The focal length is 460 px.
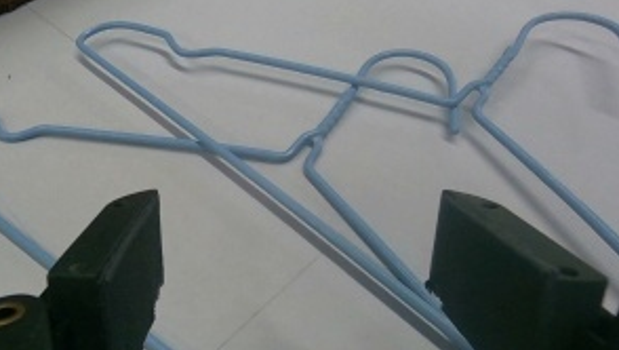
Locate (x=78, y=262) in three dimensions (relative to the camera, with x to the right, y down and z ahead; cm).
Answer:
(-3.6, 1.4, 6.8)

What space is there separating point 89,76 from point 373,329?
0.210 meters

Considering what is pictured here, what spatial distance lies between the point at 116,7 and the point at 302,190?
0.669 feet

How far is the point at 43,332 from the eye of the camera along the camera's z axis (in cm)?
5.8

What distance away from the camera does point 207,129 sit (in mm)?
231

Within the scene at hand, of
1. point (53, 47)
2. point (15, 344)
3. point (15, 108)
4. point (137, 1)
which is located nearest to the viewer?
point (15, 344)

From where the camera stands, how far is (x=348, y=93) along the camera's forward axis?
0.246 metres

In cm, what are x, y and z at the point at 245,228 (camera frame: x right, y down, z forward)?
(-2.8, 2.3, 19.2)

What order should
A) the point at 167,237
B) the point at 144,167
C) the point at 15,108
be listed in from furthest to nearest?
the point at 15,108 → the point at 144,167 → the point at 167,237

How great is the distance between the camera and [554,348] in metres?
0.072

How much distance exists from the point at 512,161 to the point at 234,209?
12.8 centimetres

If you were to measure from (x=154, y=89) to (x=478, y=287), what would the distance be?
0.213 meters

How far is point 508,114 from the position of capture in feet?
0.789

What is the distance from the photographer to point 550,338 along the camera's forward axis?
0.071 meters

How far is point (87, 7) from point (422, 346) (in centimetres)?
29.8

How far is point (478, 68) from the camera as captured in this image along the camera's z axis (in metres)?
0.265

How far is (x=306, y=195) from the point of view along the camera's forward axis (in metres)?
0.204

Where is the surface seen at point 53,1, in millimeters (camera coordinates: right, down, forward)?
(-182, -124, 311)

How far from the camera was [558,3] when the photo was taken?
0.309 meters

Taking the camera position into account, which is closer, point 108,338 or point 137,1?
point 108,338

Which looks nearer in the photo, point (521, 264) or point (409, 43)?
point (521, 264)

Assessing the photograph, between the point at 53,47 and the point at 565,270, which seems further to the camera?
the point at 53,47

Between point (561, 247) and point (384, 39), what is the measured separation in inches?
8.85
